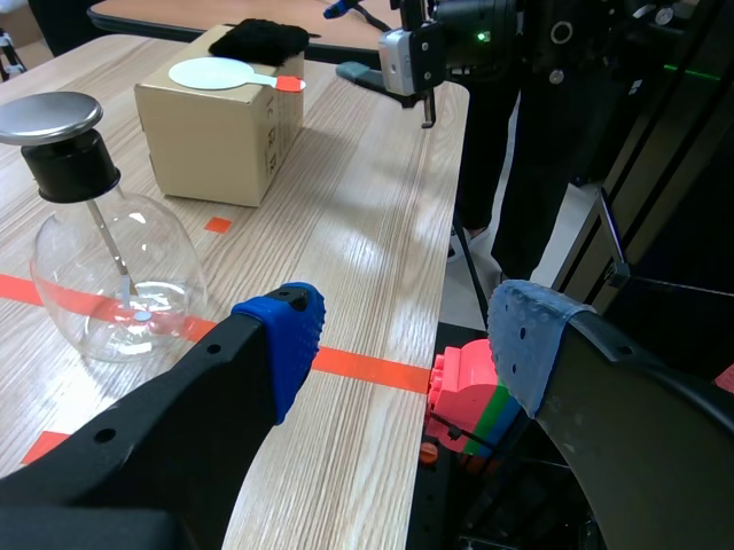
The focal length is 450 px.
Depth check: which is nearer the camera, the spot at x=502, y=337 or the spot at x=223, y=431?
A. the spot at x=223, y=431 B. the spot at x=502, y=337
A
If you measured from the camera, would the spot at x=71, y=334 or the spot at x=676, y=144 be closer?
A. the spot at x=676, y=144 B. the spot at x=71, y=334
A
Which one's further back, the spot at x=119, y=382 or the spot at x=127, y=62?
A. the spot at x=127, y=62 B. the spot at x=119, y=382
A
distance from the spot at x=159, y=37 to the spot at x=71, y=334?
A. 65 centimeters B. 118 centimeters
A
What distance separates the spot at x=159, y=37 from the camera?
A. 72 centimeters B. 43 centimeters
A
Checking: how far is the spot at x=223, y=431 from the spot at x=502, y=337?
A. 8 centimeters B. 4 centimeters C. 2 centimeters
A
